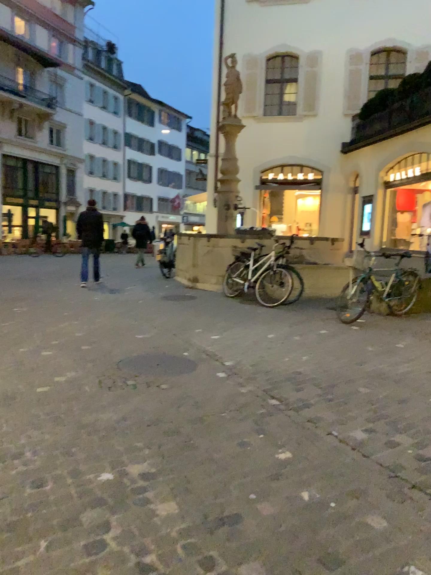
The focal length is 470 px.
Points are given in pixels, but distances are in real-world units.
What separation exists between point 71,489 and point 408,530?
1.56 metres

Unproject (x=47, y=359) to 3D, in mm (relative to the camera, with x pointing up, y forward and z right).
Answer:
(-721, 4383, -1545)

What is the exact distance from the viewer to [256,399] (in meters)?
3.65

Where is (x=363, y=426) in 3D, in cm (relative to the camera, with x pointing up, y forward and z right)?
(-98, 320, 101)

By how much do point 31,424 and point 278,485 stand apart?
1.59 metres

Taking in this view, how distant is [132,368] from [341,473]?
2.25 meters

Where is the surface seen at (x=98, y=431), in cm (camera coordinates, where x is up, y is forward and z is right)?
(-93, 294, -72)

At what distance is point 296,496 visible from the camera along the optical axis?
2330mm

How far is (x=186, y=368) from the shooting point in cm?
438

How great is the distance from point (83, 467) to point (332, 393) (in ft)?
6.94

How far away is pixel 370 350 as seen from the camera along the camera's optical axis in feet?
16.3

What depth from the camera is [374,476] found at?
256 centimetres

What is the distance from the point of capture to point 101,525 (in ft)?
6.66

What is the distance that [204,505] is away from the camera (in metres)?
2.21

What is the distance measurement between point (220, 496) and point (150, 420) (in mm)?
987

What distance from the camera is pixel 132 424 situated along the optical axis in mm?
3072

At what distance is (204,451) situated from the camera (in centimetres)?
276
